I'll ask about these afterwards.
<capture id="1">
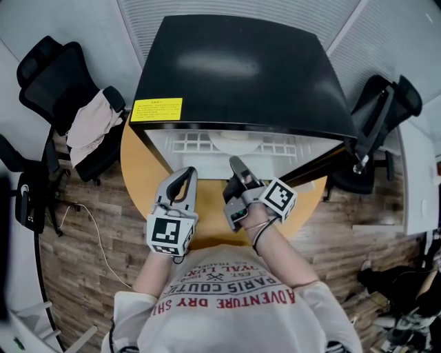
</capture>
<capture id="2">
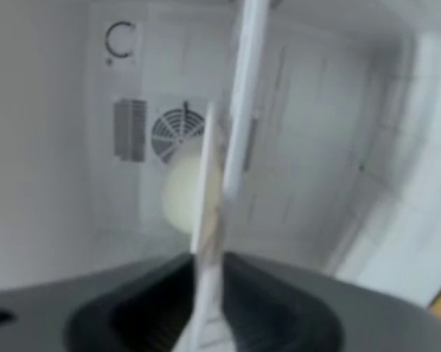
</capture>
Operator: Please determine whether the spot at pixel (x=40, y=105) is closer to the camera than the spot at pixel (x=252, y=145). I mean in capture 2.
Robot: yes
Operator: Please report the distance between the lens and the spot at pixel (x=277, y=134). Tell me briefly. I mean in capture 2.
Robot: It's roughly 26.7cm from the lens.
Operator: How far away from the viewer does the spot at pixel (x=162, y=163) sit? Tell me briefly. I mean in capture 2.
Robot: Around 27.5cm.
